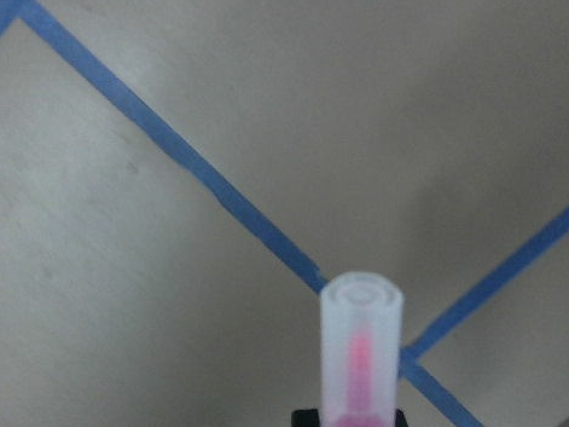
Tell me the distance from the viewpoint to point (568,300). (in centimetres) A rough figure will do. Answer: Point (568,300) sits about 24 cm away.
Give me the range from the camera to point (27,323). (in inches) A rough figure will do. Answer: I'd estimate 10 in.
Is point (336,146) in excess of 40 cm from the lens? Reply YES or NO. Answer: NO
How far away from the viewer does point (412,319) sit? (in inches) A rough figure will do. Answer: Roughly 10 in.
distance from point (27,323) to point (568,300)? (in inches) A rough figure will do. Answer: roughly 10 in
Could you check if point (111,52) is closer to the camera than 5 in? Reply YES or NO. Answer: NO
